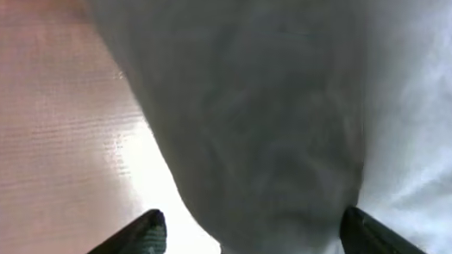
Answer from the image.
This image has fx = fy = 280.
- the grey cloth near [318, 77] separation from fingertips (cm): 11
